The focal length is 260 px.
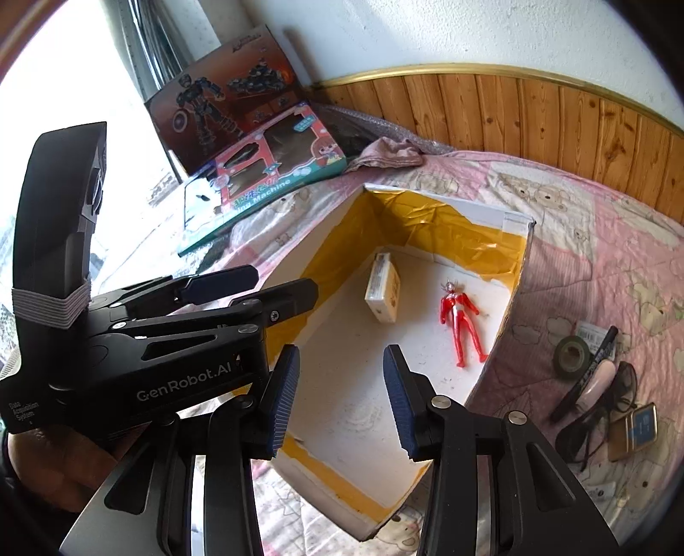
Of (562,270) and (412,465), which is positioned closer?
(412,465)

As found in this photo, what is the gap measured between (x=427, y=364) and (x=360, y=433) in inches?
4.30

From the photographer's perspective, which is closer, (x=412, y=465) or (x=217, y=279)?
(x=217, y=279)

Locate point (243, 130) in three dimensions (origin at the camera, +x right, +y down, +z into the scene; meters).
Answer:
(-0.287, -0.467, 0.669)

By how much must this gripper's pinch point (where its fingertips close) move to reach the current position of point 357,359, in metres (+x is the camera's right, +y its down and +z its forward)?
(0.023, 0.057, 0.184)

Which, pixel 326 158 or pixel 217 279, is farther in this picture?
pixel 326 158

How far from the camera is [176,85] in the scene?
507mm

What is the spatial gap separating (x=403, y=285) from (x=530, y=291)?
182 mm

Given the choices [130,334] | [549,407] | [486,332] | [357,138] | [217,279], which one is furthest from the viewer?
[357,138]

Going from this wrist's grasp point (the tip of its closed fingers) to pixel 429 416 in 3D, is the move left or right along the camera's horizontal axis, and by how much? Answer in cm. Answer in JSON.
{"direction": "right", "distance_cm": 2.8}

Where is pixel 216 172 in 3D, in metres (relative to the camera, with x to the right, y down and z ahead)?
(-0.355, -0.324, 0.665)

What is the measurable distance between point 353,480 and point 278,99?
0.882 meters

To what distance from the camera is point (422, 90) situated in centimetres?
47.7

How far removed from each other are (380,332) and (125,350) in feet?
0.965

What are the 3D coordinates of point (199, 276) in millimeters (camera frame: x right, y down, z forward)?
(-93, -5, 159)

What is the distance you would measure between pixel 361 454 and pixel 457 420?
21.9 cm

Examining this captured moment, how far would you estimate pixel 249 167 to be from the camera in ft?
2.077

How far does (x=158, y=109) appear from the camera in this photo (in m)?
0.534

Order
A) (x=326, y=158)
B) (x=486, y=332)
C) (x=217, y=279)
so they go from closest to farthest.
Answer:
(x=217, y=279)
(x=486, y=332)
(x=326, y=158)

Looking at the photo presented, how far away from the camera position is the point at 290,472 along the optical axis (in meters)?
0.149

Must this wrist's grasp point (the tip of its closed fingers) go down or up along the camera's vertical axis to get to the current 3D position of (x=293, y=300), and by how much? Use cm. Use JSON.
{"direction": "up", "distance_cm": 2.8}

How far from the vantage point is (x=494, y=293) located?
30.2cm

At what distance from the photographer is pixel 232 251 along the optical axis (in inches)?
22.43

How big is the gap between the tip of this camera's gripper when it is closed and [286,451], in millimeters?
130

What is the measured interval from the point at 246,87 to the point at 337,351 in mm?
764

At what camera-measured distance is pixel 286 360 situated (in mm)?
105

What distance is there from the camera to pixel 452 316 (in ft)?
0.977
